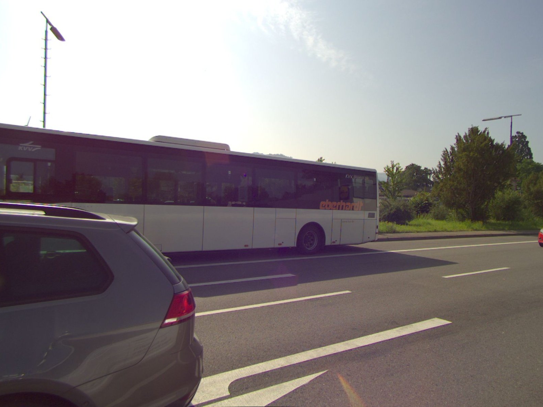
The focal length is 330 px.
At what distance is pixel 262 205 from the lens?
986 cm

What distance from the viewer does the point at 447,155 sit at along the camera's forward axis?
99.2ft

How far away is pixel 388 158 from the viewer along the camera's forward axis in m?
34.5

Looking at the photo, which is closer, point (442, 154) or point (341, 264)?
point (341, 264)

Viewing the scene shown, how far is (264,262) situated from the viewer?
8945 mm

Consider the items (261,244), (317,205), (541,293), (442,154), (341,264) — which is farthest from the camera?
(442,154)

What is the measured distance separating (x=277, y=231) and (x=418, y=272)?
4.05 metres

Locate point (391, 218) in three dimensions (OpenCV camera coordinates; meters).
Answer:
(8.42, 1.05, 23.73)

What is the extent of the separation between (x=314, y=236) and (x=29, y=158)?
26.2 ft

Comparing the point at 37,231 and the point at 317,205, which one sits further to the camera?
the point at 317,205

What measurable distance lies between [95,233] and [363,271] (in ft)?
22.8

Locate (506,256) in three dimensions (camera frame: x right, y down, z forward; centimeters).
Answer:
(761, 166, 1107)

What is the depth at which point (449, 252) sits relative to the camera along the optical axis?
11.7 metres

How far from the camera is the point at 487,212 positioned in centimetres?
2916

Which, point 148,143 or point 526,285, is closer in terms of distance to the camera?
point 526,285

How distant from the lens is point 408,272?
794 cm

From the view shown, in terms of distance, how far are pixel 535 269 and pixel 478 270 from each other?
5.74ft

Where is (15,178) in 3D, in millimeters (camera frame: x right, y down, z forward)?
(-5212, -490, 6657)

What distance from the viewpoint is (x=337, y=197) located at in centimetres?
1140

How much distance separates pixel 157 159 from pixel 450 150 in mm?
28137

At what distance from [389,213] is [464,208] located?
1080cm

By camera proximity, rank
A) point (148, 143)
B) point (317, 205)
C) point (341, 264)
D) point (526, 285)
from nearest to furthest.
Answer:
1. point (526, 285)
2. point (148, 143)
3. point (341, 264)
4. point (317, 205)

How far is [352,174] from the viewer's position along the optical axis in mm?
11921
